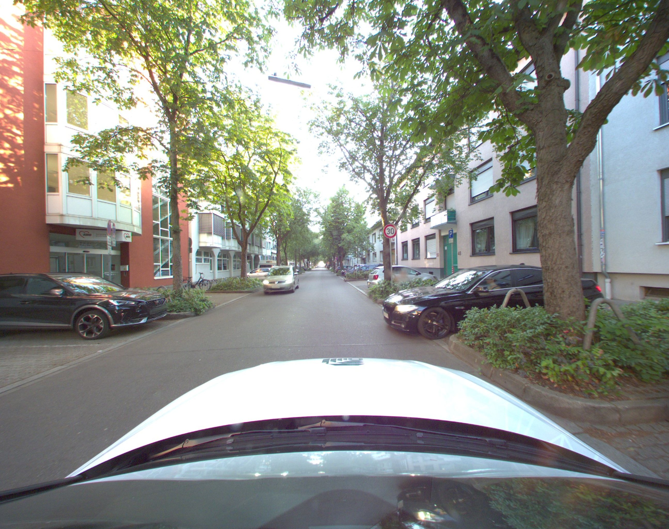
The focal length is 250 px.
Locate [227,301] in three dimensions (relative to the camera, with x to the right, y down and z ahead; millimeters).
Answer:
(-5313, 1783, 11862)

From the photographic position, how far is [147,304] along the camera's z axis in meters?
6.49

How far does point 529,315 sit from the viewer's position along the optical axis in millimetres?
3372

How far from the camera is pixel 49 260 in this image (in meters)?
10.2

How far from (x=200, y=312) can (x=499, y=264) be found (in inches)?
361

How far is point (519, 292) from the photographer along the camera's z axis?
443cm

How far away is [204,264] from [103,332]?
63.9 feet

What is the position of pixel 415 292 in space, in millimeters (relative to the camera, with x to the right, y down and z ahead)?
(1765, 672, 5824)

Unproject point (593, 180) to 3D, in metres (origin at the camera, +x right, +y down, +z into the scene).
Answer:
(8.28, -2.64, 8.16)

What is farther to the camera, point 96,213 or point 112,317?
point 96,213

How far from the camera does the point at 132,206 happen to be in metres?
12.9

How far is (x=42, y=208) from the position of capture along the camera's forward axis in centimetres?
1007

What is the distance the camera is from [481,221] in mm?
13990

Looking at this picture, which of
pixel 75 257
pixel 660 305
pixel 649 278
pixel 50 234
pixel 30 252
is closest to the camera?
pixel 660 305

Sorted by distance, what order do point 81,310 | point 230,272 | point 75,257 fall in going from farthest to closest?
point 230,272 > point 75,257 > point 81,310

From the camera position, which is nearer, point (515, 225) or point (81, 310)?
point (81, 310)

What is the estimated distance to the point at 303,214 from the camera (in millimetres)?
29869

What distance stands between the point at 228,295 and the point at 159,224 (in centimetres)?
872

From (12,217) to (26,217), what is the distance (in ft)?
1.43

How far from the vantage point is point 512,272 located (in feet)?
17.9

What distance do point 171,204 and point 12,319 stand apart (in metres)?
4.89

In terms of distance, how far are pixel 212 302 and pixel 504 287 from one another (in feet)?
32.3

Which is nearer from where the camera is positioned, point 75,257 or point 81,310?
point 81,310
